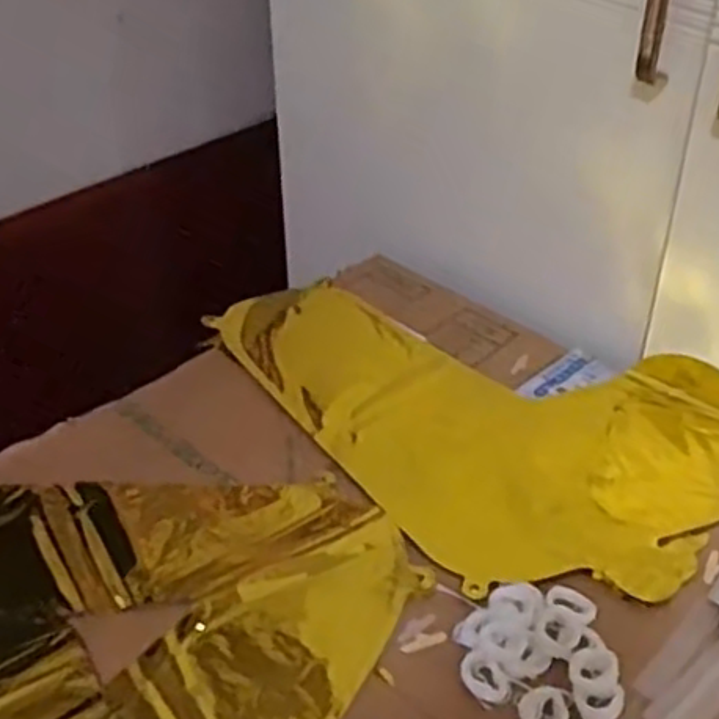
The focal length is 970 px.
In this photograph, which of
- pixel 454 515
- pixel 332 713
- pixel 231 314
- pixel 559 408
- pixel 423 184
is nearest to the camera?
pixel 332 713

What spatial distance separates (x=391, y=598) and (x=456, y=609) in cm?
3.9

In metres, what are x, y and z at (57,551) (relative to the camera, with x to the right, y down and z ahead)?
(-0.186, 0.119, 0.610)

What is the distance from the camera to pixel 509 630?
554 mm

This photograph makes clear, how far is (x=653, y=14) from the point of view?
1.992ft

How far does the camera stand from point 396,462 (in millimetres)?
665

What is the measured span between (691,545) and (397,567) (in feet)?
0.625

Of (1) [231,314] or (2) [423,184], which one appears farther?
(2) [423,184]

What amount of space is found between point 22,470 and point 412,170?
0.493 m

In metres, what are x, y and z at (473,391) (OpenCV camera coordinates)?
(0.086, 0.024, 0.733)

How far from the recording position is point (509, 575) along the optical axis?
59.2 cm

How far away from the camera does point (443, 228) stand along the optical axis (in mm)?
963

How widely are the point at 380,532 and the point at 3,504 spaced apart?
247 millimetres

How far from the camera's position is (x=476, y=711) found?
0.524 m

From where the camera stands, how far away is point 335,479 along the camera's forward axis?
2.156 ft

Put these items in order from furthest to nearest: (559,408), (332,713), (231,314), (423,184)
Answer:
(423,184) > (231,314) > (559,408) > (332,713)

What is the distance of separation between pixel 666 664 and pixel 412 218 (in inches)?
22.39

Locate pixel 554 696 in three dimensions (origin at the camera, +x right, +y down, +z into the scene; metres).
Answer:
(0.106, 0.183, 0.527)

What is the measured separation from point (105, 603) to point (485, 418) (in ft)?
0.952

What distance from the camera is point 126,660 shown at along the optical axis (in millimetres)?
559

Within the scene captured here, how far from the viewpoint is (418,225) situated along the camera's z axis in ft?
3.241

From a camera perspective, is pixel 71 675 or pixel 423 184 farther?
pixel 423 184

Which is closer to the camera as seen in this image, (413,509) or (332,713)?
(332,713)
